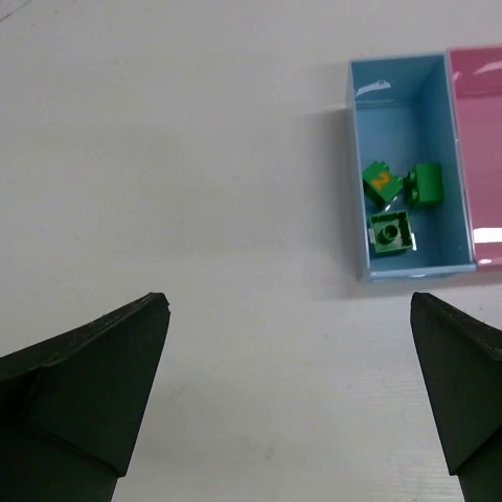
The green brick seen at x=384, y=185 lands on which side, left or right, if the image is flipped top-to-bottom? right
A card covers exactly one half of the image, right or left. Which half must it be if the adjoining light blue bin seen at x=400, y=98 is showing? left
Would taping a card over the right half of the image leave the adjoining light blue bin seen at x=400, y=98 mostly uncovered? no
